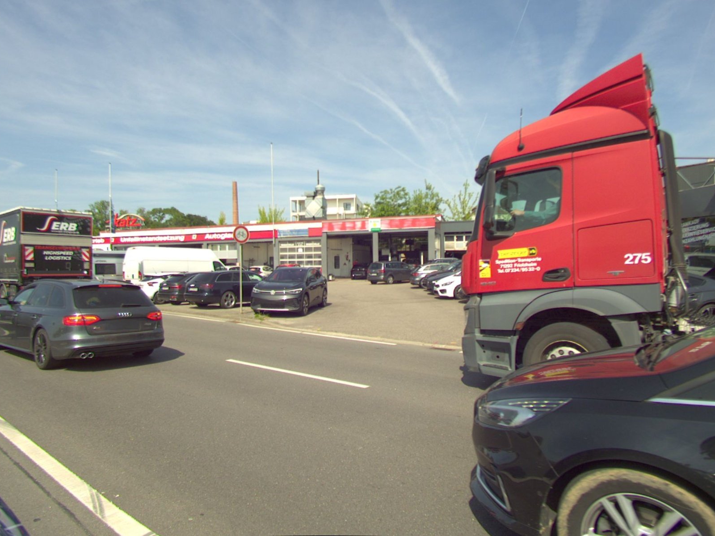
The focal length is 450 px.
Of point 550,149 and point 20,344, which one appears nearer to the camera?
point 550,149

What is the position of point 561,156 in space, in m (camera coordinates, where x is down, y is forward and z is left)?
(-1.27, 5.39, -2.38)

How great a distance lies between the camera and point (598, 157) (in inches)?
204

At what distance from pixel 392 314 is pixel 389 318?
1.08 metres

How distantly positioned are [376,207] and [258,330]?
47135 mm

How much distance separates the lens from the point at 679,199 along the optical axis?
476 cm

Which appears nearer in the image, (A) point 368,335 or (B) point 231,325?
(A) point 368,335

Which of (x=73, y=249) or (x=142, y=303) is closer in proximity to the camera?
(x=142, y=303)

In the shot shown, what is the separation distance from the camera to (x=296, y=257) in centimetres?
3941

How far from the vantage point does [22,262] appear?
15862 mm

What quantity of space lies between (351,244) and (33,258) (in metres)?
30.5

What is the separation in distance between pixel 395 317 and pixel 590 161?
948 centimetres

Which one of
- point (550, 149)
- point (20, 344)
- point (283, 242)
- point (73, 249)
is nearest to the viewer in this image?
point (550, 149)

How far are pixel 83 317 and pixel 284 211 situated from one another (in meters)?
58.2

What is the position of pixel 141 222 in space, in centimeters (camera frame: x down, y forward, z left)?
(-519, 5088, 2533)

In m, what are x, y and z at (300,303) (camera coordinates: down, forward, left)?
(1.15, 14.78, 1.90)

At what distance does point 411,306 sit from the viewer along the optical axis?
1783 centimetres

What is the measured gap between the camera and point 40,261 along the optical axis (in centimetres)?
1559

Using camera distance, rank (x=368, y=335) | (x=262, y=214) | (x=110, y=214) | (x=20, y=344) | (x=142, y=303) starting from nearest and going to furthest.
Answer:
(x=142, y=303)
(x=20, y=344)
(x=368, y=335)
(x=110, y=214)
(x=262, y=214)

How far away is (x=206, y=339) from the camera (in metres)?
10.4

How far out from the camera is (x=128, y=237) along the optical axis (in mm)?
51546

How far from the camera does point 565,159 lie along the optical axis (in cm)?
522

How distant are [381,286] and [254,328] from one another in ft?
64.9
